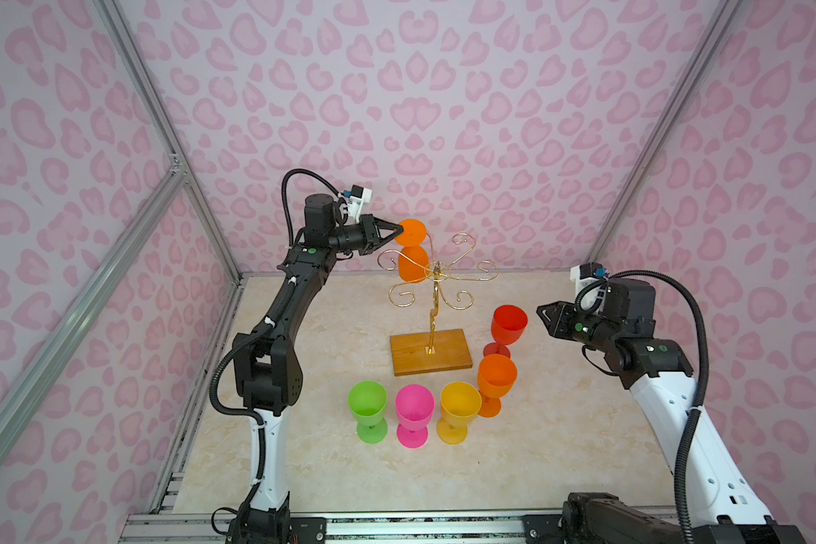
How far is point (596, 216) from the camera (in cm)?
111.2
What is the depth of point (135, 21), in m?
0.737
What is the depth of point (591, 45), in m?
0.780
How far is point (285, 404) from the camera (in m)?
0.602
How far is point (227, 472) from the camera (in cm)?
83.7
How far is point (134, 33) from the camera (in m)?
0.747
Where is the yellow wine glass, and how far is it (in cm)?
(461, 402), 80.4 cm
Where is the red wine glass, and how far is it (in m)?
(509, 323), 0.905 m
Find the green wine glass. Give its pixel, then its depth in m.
(367, 400), 0.829 m
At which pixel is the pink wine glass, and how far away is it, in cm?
(416, 403), 82.1 cm
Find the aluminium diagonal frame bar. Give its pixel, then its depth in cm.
(94, 288), 66.3 cm
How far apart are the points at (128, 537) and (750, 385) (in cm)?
129.0
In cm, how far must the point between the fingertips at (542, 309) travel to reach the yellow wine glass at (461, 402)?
26.3
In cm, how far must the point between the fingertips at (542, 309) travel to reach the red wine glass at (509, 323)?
14.2
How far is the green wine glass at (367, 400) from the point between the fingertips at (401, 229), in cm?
39.4
